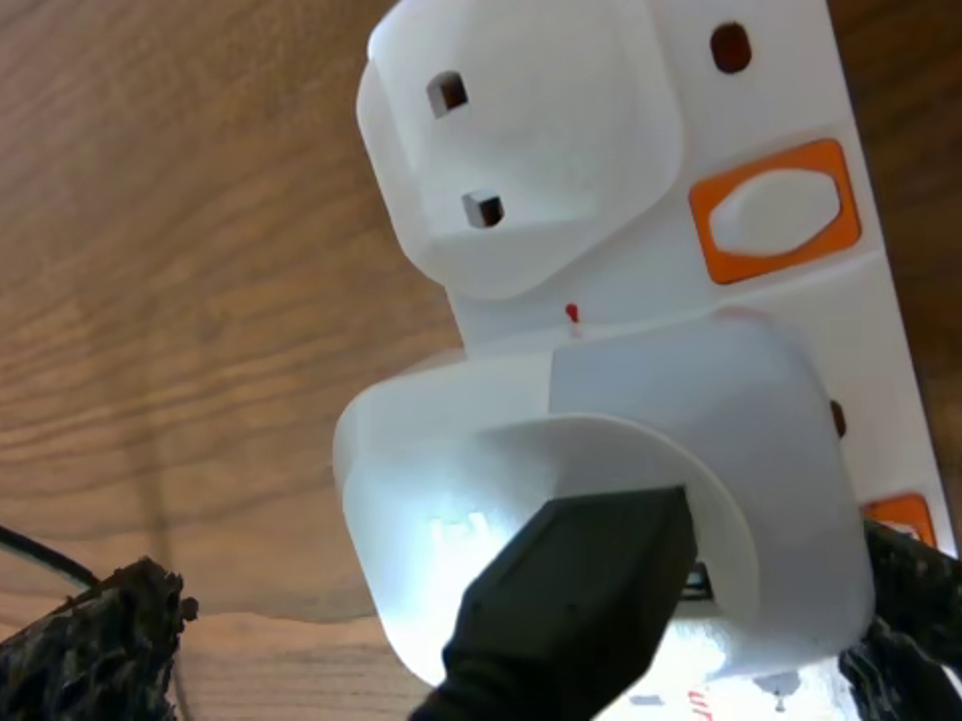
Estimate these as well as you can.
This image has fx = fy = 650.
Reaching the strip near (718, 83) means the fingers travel 3 cm to the right, 7 cm up and 3 cm forward.
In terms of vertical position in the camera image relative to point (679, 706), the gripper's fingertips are further up.
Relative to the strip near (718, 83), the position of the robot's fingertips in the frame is lower.
